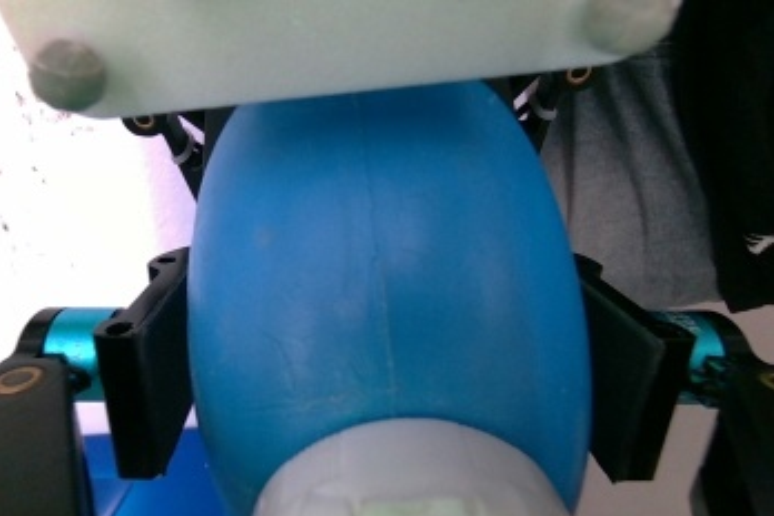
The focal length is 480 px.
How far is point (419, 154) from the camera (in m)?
0.072
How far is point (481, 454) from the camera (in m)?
0.061
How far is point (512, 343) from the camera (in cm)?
6.9
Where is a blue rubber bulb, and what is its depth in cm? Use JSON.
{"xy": [385, 301], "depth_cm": 6.8}
